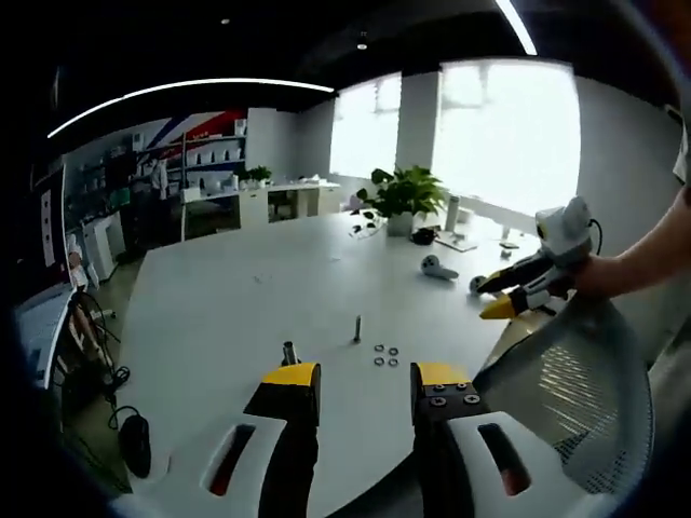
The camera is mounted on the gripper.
How far does the camera sit from the white table at (248, 291)? 0.54m
how far the thicker bolt at (288, 351) from the potted plant at (406, 193) 0.85m
Let me know the depth of the potted plant at (406, 193). 0.97m
Which of these two is further from the camera: point (382, 160), the thicker bolt at (288, 351)? point (382, 160)
